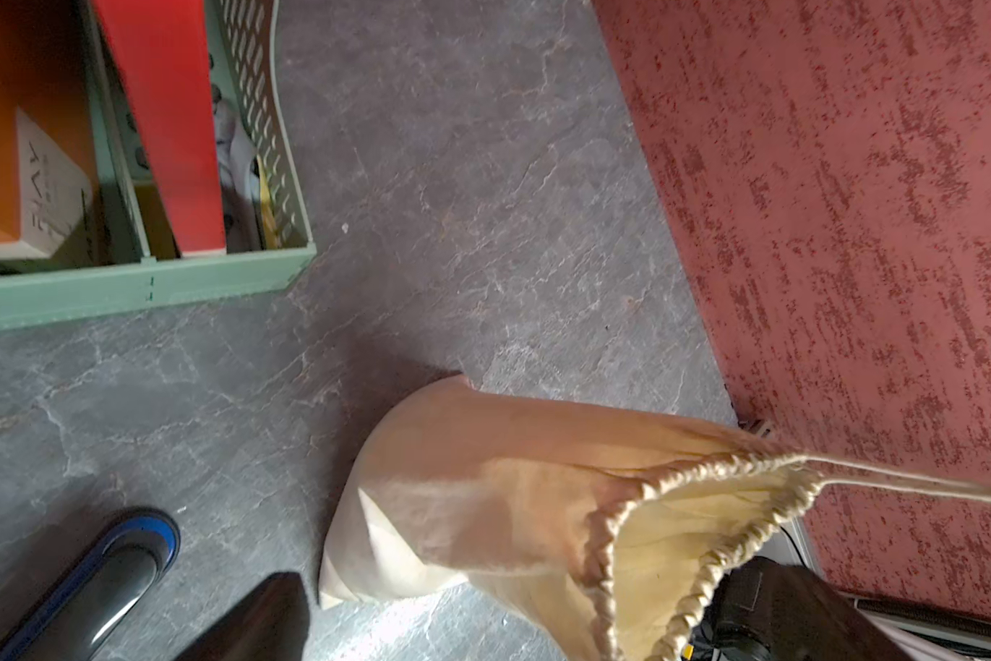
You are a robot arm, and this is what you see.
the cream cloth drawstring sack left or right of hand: Right.
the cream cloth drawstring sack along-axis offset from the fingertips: 4.0 cm.
